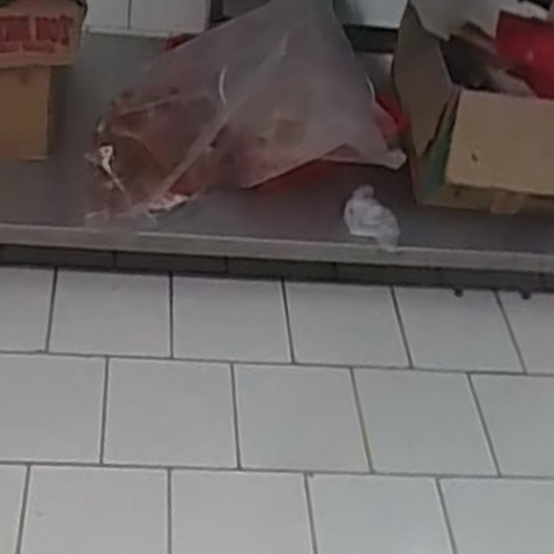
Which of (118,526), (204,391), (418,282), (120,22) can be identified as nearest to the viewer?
(118,526)

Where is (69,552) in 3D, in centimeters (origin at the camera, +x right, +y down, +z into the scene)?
(-27.1, 36.0, 115.5)

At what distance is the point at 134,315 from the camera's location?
1.400 m

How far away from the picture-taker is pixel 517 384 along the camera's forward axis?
1455mm

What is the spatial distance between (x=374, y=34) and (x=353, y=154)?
1.902 feet

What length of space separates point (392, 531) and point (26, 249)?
2.257 feet

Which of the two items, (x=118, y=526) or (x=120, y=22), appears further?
(x=120, y=22)

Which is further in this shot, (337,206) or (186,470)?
(337,206)

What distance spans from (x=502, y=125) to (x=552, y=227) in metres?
0.239

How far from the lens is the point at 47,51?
124.9cm

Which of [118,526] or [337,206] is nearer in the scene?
[118,526]

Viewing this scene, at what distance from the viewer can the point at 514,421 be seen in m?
1.398

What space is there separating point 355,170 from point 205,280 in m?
0.314

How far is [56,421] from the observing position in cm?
127.0

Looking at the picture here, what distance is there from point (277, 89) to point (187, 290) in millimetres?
370

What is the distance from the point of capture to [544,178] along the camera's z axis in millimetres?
1395

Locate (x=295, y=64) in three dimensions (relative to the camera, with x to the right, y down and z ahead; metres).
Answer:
(0.026, -0.302, 1.243)

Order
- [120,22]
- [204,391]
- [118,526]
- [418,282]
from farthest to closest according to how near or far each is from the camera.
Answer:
[120,22], [418,282], [204,391], [118,526]

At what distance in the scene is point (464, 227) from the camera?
4.766 feet

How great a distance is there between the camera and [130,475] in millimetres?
1236

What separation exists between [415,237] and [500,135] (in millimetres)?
206

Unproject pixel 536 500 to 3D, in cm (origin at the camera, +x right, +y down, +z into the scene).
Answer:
(36.8, 31.8, 130.6)

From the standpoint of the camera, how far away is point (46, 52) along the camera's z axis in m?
1.250
